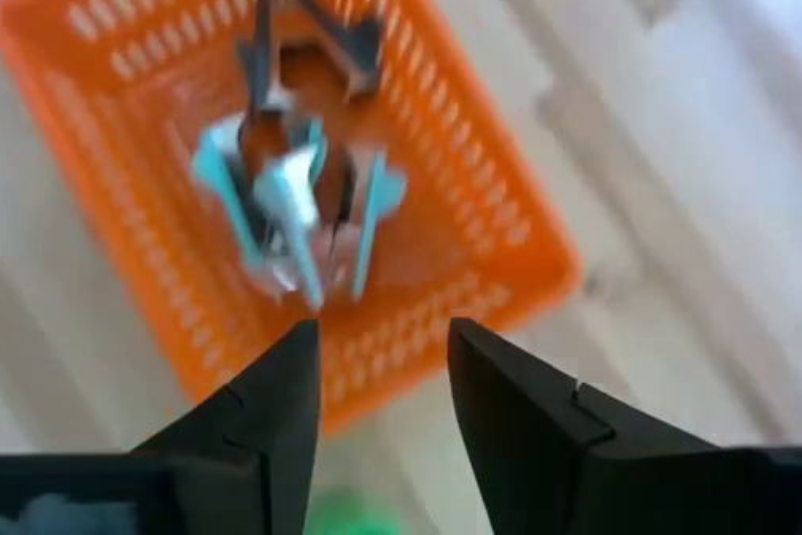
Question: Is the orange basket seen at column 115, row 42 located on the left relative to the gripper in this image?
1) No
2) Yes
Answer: 2

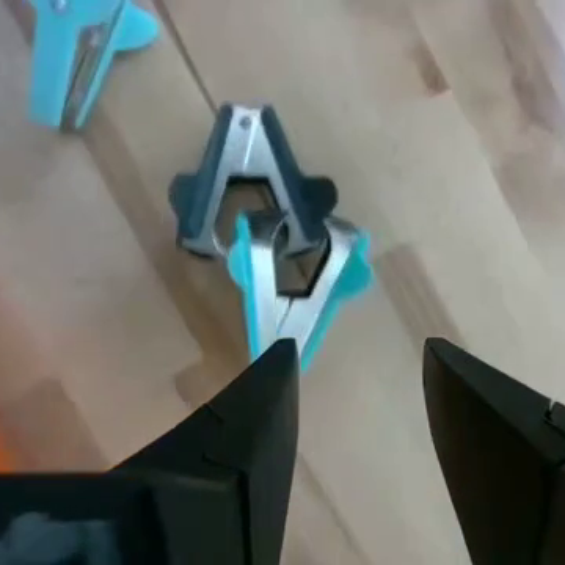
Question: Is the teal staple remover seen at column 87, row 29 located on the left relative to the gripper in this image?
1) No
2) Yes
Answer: 2

